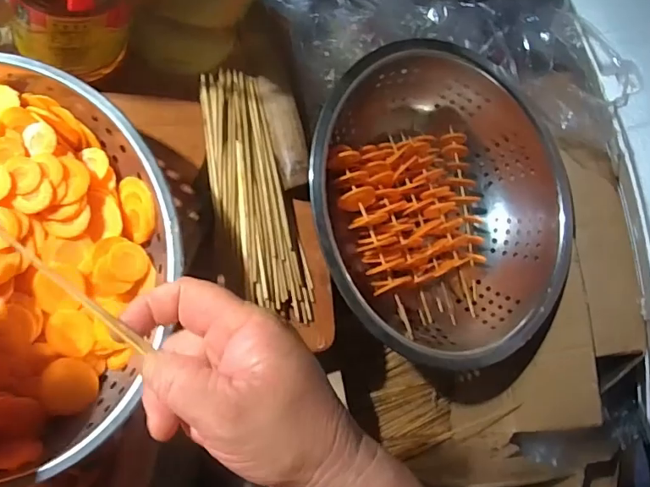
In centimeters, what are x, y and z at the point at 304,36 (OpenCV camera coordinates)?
(-1.1, -25.5, 61.7)

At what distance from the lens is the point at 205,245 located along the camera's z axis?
458 mm

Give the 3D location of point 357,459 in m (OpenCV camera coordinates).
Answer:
(0.019, 0.097, 0.225)

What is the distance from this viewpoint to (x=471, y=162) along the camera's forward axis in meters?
0.707

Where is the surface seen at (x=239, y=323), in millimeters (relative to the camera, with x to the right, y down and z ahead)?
(-38, 36, 229)

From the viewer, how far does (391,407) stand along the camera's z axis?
715 millimetres

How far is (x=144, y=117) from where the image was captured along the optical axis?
47.5cm

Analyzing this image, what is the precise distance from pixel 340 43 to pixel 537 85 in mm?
255

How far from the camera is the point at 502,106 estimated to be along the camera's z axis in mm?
650

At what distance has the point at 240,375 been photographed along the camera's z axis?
21.7 centimetres

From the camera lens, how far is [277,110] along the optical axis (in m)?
0.515

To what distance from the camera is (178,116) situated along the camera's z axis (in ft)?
1.631

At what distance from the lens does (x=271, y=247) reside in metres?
0.488
